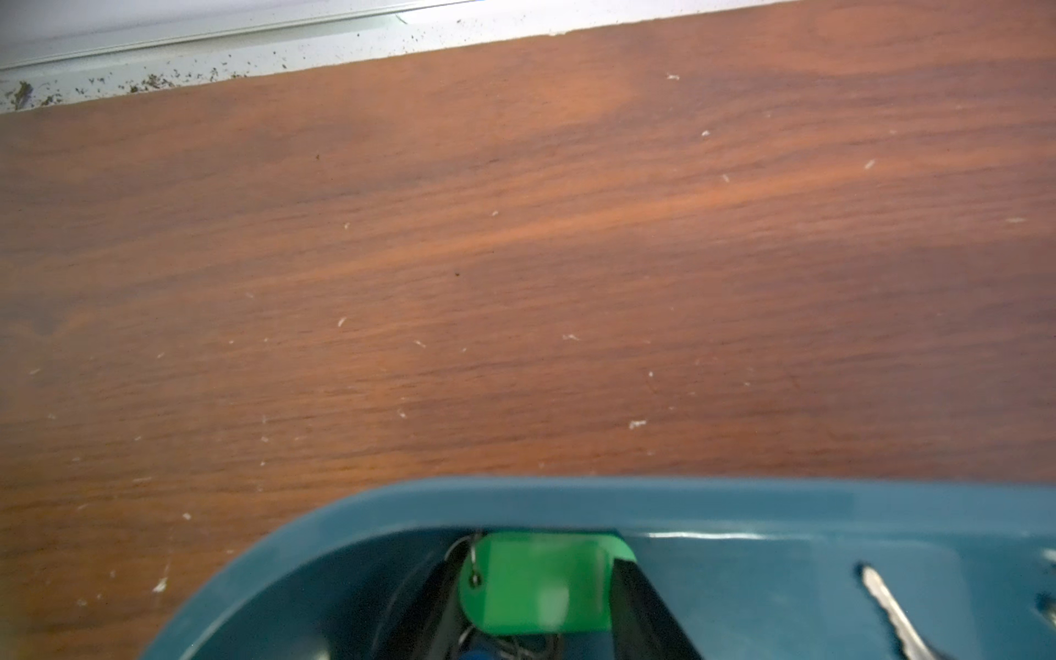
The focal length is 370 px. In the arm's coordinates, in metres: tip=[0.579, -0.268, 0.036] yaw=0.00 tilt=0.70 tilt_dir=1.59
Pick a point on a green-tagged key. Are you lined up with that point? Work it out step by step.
Green-tagged key: pixel (537, 583)
Where the gripper would land if lowered vertically: (529, 566)
Error right in the image ≈ 0.002 m
Error up in the image ≈ 0.001 m
Image right, in the arm's axes = (cos(yaw), sin(yaw)) = (cos(0.00), sin(0.00)) = (1.000, 0.000)
Image up, in the arm's axes = (-sin(yaw), cos(yaw)) = (0.000, 1.000)
Move = error right * image right + error up * image up = 0.002 * (1.000, 0.000) + 0.001 * (0.000, 1.000) = (0.002, 0.001) m
Target = tip + move = (0.579, -0.268) + (0.002, 0.001) = (0.581, -0.267) m
Distance to move = sqrt(0.002^2 + 0.001^2) = 0.002 m
Lined up (within 0.02 m)? 0.002 < 0.02, so yes
